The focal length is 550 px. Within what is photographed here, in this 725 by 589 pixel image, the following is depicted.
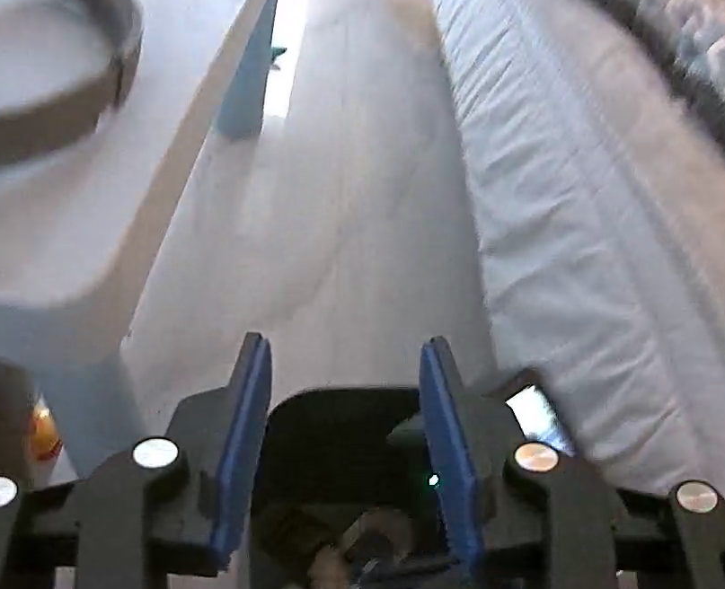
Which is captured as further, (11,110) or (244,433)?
(11,110)

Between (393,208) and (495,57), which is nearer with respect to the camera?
(495,57)

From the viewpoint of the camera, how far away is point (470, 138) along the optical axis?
27.44 inches

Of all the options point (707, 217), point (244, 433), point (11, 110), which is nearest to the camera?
point (244, 433)

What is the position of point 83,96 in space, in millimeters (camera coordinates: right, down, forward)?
(-115, -79, 196)

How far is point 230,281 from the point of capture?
2.420ft

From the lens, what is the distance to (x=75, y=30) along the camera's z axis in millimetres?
243

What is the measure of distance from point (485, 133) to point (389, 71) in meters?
0.581

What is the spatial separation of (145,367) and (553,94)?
56.5 centimetres

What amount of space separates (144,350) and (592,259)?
1.697 feet

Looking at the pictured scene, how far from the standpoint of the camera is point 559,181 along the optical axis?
0.487 m

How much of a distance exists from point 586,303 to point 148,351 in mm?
500

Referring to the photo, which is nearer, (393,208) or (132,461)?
(132,461)

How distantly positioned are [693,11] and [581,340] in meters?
0.417

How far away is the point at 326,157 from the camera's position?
3.044 ft

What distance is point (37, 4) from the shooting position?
24.9 centimetres

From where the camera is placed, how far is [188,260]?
738 mm

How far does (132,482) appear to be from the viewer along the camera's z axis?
0.070 m

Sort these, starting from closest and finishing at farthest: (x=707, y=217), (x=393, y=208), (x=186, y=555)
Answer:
(x=186, y=555) → (x=707, y=217) → (x=393, y=208)

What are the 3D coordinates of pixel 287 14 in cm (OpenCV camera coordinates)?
(-18.1, -66.6, 119.0)

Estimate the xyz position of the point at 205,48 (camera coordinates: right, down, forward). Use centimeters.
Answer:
(-8.8, -13.6, 27.6)

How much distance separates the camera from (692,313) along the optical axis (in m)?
0.329

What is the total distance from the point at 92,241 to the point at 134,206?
0.024 meters
